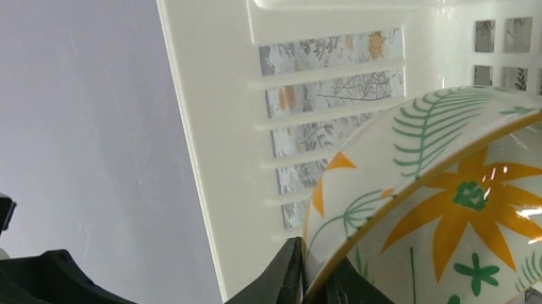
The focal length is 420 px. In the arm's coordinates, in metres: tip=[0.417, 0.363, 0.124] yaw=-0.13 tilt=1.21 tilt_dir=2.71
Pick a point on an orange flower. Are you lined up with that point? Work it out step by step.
Orange flower: pixel (477, 198)
Spot straight below the gripper: (436, 207)
Gap right in the image ≈ 0.002 m
Gap up in the image ≈ 0.001 m
Image right, in the arm's axes = (cos(yaw), sin(yaw)) = (cos(-0.13), sin(-0.13)) = (0.992, -0.130)
Image up, in the arm's axes = (-sin(yaw), cos(yaw)) = (0.130, 0.992)
Move = gap right × image right + gap up × image up = 0.002 × (0.992, -0.130) + 0.001 × (0.130, 0.992) = (0.002, 0.001) m
Target = tip + move = (0.417, 0.363) + (0.002, 0.001) = (0.419, 0.364) m
Distance to move = √(0.002² + 0.001²) = 0.002 m
Lined up (within 0.02 m)? 0.002 < 0.02, so yes
